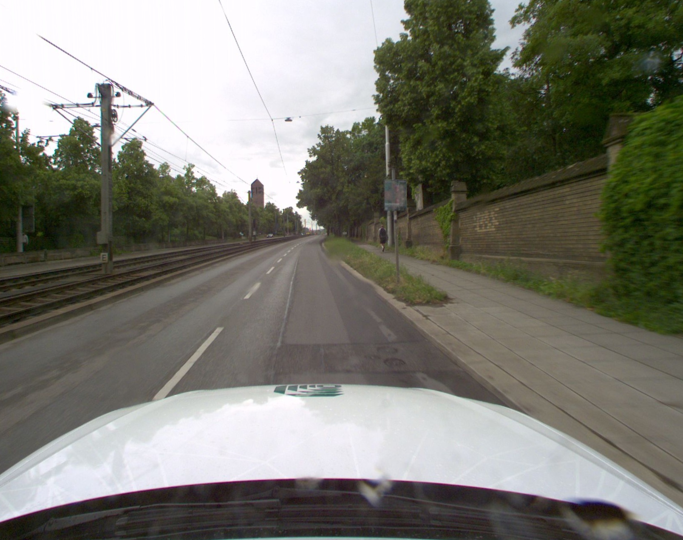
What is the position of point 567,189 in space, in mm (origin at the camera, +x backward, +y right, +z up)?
(-8581, 4442, 1607)

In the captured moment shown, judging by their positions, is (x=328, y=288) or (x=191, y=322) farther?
(x=328, y=288)

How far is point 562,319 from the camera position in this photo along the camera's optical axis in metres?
6.61

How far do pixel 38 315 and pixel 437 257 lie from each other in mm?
13803

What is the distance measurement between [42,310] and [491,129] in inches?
721

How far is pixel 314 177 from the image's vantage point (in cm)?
5659

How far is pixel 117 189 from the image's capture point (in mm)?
42549

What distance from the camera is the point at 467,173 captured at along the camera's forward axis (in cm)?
1974

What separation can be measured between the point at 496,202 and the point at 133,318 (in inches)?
388

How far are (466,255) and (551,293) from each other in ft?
21.4

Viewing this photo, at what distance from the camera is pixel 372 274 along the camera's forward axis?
13.1m

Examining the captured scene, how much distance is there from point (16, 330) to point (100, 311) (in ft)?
8.07

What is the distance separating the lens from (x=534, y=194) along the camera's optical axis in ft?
32.4

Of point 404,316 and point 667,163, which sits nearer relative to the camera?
point 667,163

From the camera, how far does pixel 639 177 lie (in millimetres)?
6178

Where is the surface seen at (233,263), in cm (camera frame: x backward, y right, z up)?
(-2144, -580, 35)

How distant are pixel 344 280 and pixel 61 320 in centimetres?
811

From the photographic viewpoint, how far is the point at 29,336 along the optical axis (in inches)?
249

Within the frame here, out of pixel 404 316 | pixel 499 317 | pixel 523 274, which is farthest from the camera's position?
pixel 523 274

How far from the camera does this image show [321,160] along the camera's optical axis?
5704 cm

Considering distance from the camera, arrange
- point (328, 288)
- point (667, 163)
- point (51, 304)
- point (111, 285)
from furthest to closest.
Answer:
point (111, 285) → point (328, 288) → point (51, 304) → point (667, 163)

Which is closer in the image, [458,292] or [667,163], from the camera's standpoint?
[667,163]

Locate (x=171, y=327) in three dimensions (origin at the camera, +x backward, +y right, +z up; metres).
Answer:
(-6.92, -2.94, -0.96)
